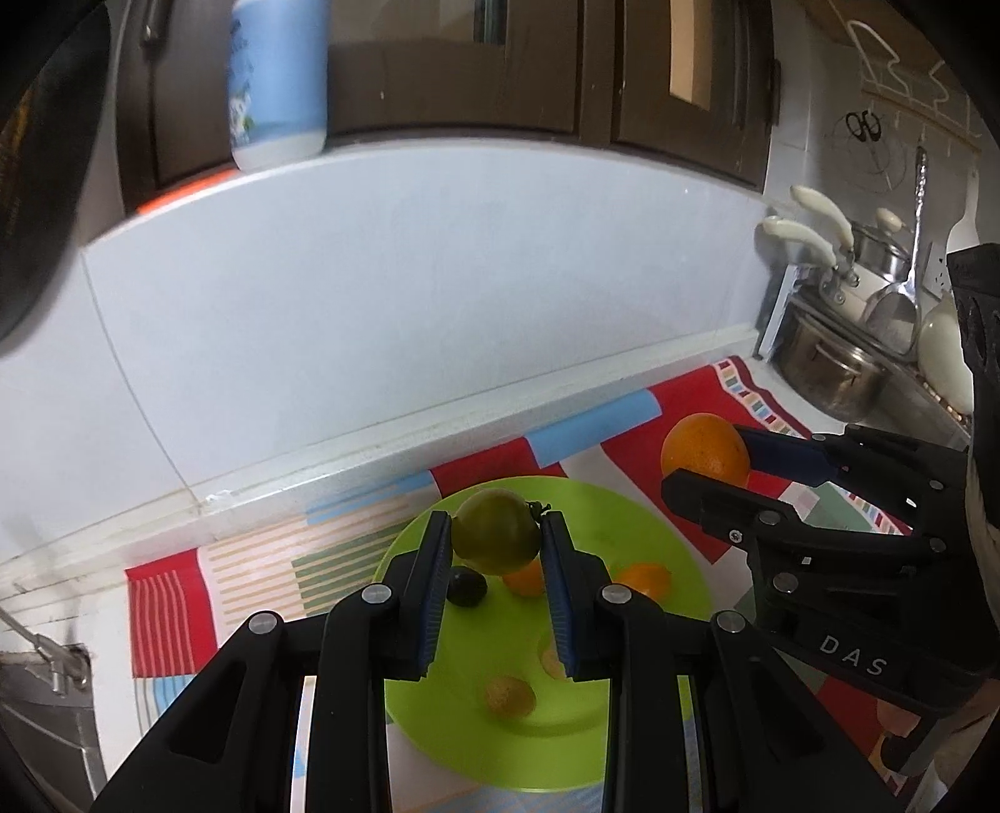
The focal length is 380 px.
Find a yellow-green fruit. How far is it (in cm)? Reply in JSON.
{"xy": [494, 529], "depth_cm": 10.8}
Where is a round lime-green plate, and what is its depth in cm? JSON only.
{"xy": [554, 749], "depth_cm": 14.9}
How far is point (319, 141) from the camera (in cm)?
15.6
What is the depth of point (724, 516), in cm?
10.2
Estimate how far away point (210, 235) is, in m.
0.14
